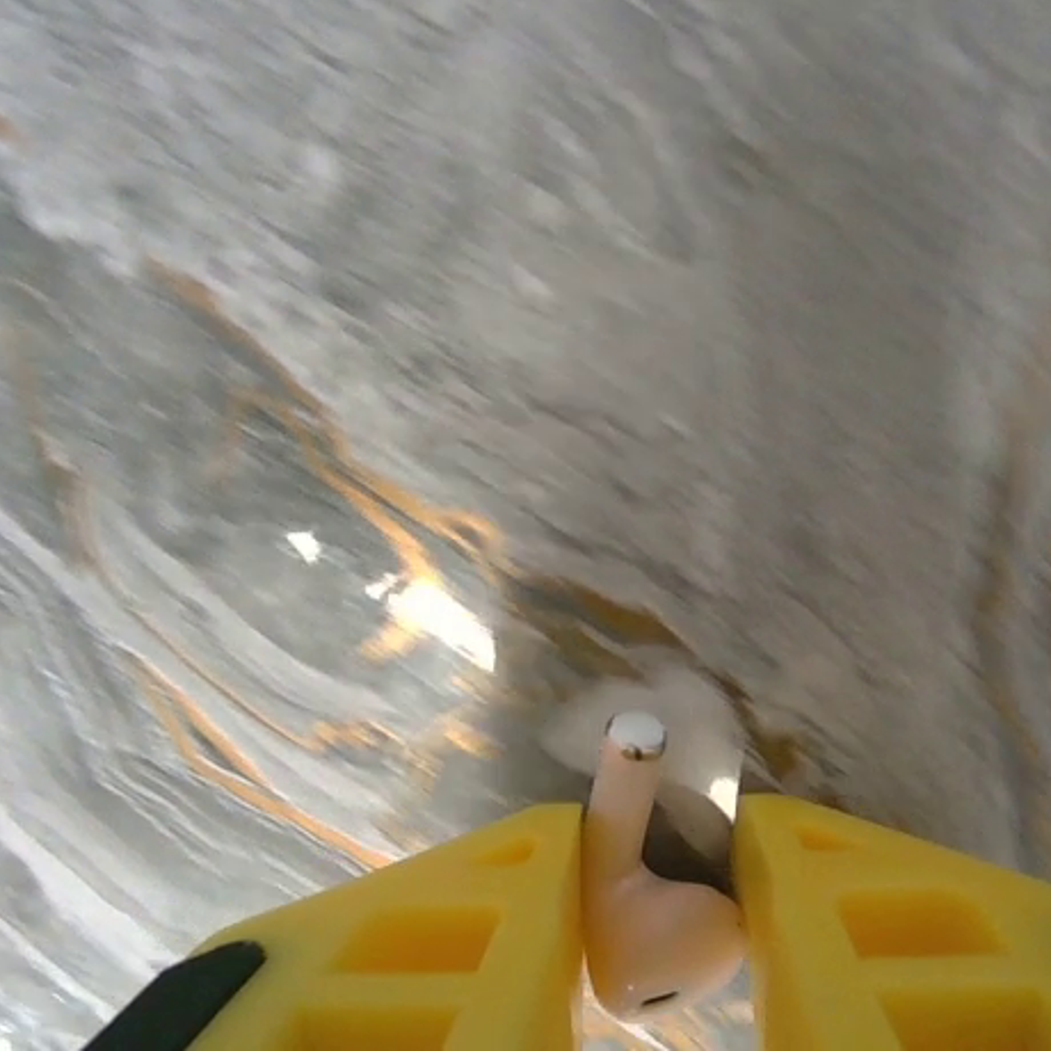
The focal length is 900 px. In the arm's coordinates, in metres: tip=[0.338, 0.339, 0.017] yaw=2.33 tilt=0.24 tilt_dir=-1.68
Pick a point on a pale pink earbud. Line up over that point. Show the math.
Pale pink earbud: pixel (650, 915)
Going straight down, the gripper lands at: (666, 841)
Error right in the picture ≈ -0.001 m
Error up in the picture ≈ -0.004 m
Picture right, in the arm's axes = (cos(yaw), sin(yaw)) = (cos(2.33), sin(2.33)) = (-0.688, 0.725)
Picture up, in the arm's axes = (-sin(yaw), cos(yaw)) = (-0.725, -0.688)
Move = error right × picture right + error up × picture up = -0.001 × (-0.688, 0.725) + (-0.004) × (-0.725, -0.688) = (0.004, 0.002) m
Target = tip + move = (0.338, 0.339) + (0.004, 0.002) = (0.342, 0.341) m
Distance to move = √(0.004² + 0.002²) = 0.004 m
Lined up before moving (within 0.02 m)? 0.004 < 0.02, so yes
